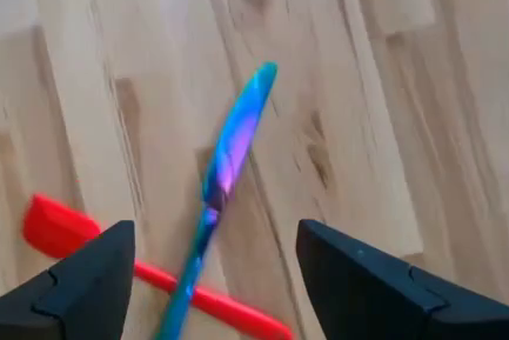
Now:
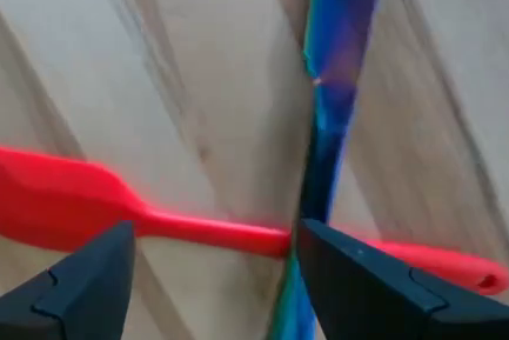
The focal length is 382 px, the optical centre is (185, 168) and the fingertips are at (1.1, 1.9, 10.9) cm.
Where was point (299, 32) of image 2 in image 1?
[202, 178]
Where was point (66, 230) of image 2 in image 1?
[64, 249]
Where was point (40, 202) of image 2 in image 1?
[55, 231]
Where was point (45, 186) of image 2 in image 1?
[60, 223]
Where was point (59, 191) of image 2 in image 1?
[67, 227]
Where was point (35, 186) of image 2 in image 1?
[55, 222]
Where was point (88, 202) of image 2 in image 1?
[80, 237]
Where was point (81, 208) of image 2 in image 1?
[75, 239]
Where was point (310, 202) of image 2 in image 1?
[191, 264]
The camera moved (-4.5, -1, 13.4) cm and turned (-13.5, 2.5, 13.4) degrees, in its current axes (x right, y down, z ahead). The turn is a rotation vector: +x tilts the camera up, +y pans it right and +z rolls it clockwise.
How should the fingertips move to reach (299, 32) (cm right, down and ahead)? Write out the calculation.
In image 1: (202, 178)
Lens distortion: small
Without the rotation = (202, 178) rotated by (13.5, -2.5, -13.4) degrees = (177, 85)
Parallax in x = 177 - 299 = -122 px
Pixels from centre = 177 - 185 = -8 px
Depth = (focal length · move right - pixels from centre · move ahead) / parallax = (382 · (-4.5) - (-8) · 13.4) / (-122) = (-1719 - (-107.2)) / (-122) = -1611.8 / (-122) = 13.2 cm
Right of the camera = (x - centre x) · depth / focal length = (299 - 185) · 13.2 / 382 = 3.9 cm
Down from the camera = (y - centre y) · depth / focal length = (32 - 168) · 13.2 / 382 = -4.7 cm
From the fingertips = (right, down, depth) - fingertips = (3.9, -4.7, 13.2) - (1.1, 1.9, 10.9) = (2.8, -6.6, 2.3) cm
Between the fingers? no
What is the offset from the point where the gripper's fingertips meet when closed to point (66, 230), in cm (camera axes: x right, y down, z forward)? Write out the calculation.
In image 1: (64, 249)
Lens distortion: small
Without the rotation = (64, 249) rotated by (13.5, -2.5, -13.4) degrees = (61, 186)
Parallax in y = 186 - 230 = -44 px
Pixels from centre = 186 - 168 = 18 px
Depth = (focal length · move down - pixels from centre · move ahead) / parallax = (382 · (-1) - 18 · 13.4) / (-44) = (-382 - 241.2) / (-44) = -623.2 / (-44) = 14.2 cm
Right of the camera = (x - centre x) · depth / focal length = (66 - 185) · 14.2 / 382 = -4.4 cm
Down from the camera = (y - centre y) · depth / focal length = (230 - 168) · 14.2 / 382 = 2.3 cm
From the fingertips = (right, down, depth) - fingertips = (-4.4, 2.3, 14.2) - (1.1, 1.9, 10.9) = (-5.5, 0.4, 3.3) cm
Between the fingers? no
